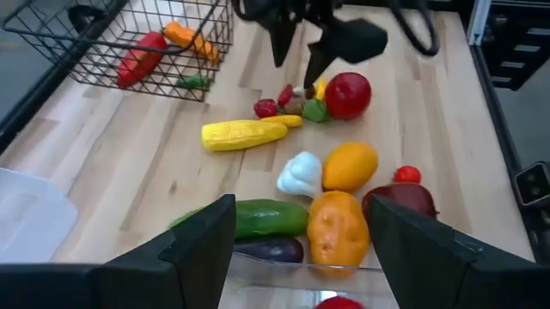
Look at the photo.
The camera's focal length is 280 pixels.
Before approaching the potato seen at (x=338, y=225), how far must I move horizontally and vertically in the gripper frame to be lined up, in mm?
51 millimeters right, 107 millimeters down
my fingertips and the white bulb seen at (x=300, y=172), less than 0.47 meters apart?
yes
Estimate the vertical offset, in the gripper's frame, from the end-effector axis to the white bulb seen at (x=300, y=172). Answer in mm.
73 millimeters down
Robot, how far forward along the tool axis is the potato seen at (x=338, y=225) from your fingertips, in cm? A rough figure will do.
approximately 15 centimeters
